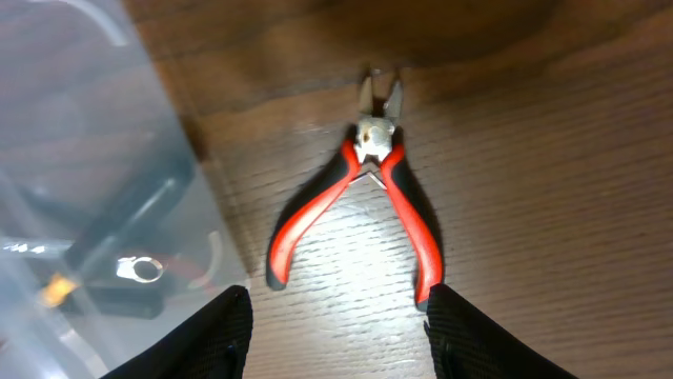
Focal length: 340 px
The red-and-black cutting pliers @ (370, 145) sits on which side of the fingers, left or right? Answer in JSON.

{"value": "right"}

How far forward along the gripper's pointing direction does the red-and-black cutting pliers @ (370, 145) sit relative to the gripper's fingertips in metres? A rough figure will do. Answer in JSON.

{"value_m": 0.06}

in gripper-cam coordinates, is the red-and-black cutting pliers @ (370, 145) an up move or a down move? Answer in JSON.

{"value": "up"}

